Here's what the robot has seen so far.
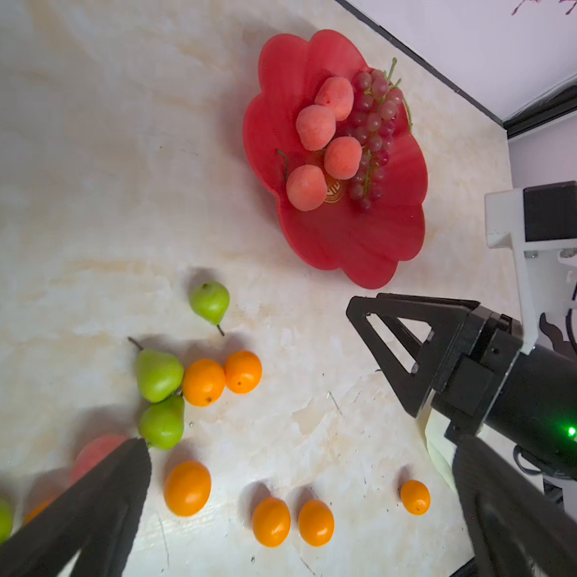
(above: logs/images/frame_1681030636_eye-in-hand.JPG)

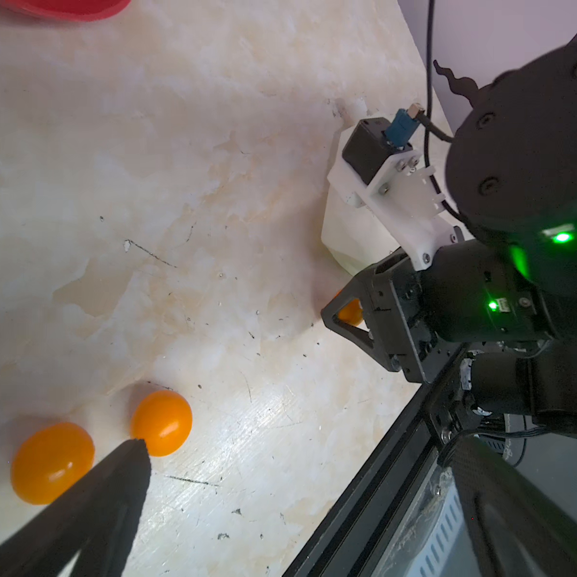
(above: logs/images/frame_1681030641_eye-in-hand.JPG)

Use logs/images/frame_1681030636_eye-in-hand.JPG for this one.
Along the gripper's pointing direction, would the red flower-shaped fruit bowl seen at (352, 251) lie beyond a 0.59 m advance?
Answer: no
